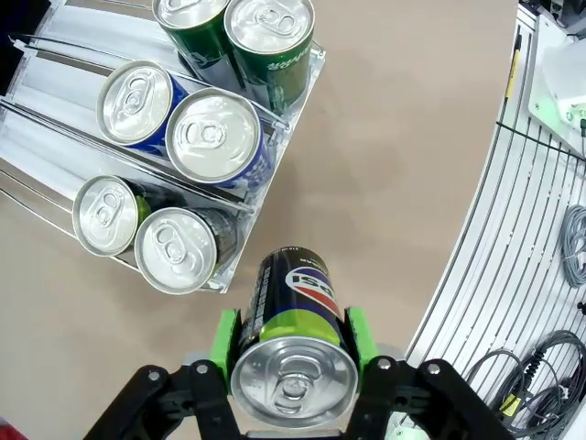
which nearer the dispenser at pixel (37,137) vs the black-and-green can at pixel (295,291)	the black-and-green can
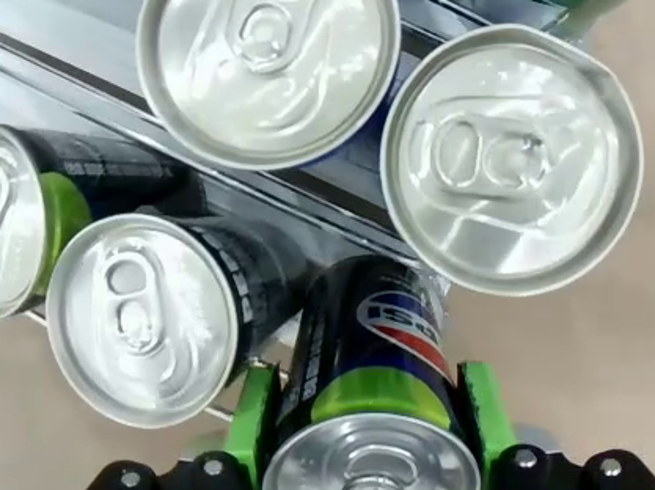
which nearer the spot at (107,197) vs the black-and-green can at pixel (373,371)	the black-and-green can at pixel (373,371)
